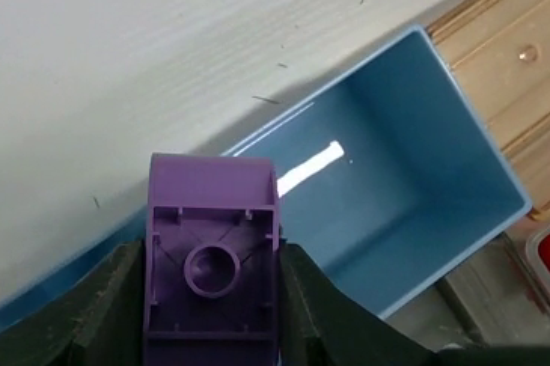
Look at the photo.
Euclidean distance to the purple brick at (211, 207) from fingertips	16 mm
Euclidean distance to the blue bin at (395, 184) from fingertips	136 mm
